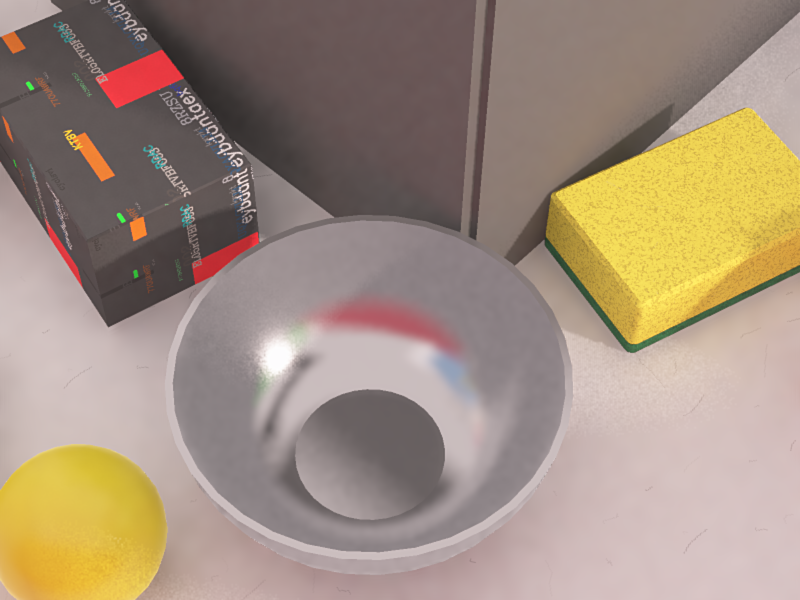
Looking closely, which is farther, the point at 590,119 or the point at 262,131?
the point at 262,131

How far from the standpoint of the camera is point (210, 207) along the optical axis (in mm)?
674

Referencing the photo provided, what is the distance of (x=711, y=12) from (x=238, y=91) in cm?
21.8

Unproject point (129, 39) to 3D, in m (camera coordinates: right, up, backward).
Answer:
(-0.122, 0.117, -0.710)

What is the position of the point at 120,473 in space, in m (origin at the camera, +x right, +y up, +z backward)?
(-0.104, -0.064, -0.586)

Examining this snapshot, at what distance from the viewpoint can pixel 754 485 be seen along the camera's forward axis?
25.71 inches

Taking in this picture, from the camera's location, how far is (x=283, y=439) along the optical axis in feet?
2.156

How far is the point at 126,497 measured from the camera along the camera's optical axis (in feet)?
1.904

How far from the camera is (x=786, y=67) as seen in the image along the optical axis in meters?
0.791

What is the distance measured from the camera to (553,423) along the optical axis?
0.612 metres

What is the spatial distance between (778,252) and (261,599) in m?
0.268

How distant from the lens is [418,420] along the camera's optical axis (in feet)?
2.181

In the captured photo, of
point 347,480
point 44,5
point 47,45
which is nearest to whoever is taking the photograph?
point 347,480

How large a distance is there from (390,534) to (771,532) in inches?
6.09

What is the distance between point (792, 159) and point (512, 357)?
6.53 inches

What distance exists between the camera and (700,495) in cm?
65.0

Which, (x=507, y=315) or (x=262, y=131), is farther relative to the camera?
(x=262, y=131)

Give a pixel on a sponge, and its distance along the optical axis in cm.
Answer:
[681, 228], 68.4 cm
